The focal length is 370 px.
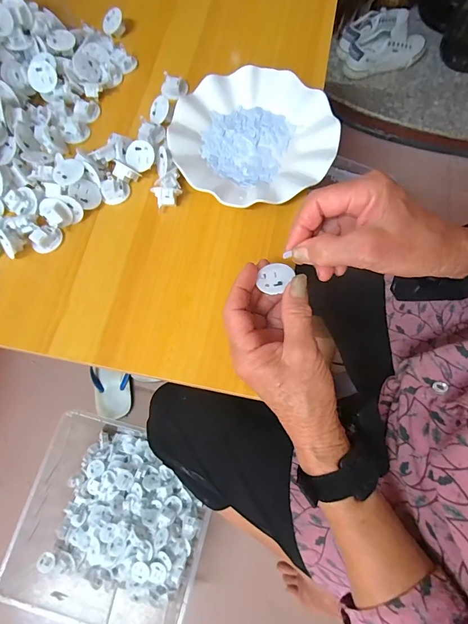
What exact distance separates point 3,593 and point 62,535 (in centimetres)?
13.0

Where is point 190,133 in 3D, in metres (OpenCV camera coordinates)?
(-0.049, -0.205, 0.425)

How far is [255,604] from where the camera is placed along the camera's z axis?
28.32 inches

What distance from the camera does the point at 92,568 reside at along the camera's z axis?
0.672 m

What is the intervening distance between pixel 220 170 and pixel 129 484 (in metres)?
0.599

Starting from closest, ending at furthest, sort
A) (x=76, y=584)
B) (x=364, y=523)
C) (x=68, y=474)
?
(x=364, y=523) → (x=76, y=584) → (x=68, y=474)

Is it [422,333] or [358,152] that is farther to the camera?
[358,152]

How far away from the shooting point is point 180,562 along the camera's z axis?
0.659 metres

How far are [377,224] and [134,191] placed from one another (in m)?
0.270

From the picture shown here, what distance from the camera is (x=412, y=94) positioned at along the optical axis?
3.448 feet

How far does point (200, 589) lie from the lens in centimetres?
70.8

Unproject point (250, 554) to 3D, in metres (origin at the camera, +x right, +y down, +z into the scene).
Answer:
(0.033, 0.489, 0.747)

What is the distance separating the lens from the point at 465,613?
263 mm

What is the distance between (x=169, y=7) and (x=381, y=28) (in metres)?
0.718

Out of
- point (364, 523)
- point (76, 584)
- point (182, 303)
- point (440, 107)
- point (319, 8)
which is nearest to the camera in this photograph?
point (364, 523)

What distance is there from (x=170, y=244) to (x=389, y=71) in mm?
1046

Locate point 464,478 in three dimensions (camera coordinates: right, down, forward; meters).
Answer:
(0.167, 0.121, 0.270)

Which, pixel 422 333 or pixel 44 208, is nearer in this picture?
pixel 44 208

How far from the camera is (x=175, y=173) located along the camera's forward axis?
39.6cm

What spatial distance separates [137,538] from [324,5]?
928 millimetres

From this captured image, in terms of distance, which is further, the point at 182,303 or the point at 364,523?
the point at 182,303

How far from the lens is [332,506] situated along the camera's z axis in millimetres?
277

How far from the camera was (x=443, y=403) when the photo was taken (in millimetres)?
328
